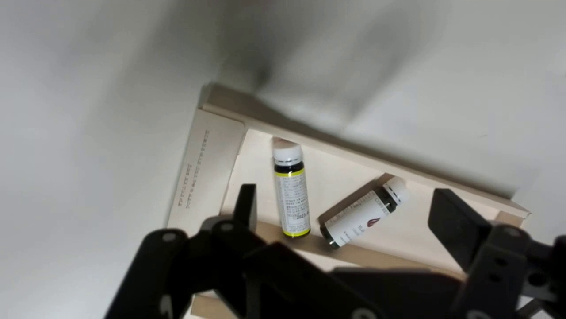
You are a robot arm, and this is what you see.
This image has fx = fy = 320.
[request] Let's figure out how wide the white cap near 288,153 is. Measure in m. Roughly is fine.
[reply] 0.02 meters
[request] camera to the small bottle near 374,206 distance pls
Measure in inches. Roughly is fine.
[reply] 11 inches
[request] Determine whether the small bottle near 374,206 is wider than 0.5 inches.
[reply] yes
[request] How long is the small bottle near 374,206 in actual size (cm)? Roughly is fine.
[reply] 8 centimeters
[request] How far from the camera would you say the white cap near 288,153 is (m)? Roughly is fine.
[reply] 0.26 meters
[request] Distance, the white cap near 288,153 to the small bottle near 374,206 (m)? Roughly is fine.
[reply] 0.09 meters
